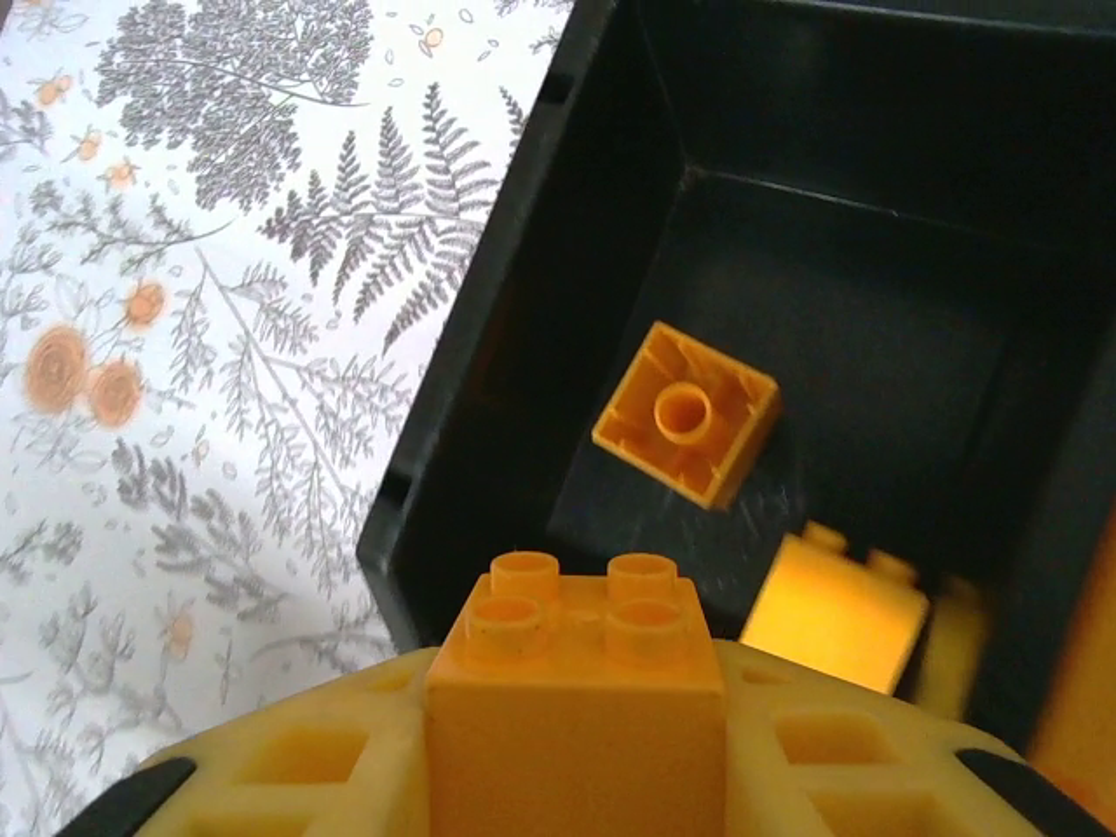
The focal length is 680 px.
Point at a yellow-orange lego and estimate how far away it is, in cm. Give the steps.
Location: (691, 414)
Opposite edges: (656, 476), (725, 357)
Size in pixels = √((725 − 656)² + (476 − 357)²) = 138 px
Actual size ≈ 3.1 cm
Distance = focal length × actual size / size in pixels = 680 × 3.1 / 138 = 15.3 cm
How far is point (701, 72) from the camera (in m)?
0.16
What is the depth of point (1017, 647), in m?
0.10
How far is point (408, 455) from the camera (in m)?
0.14
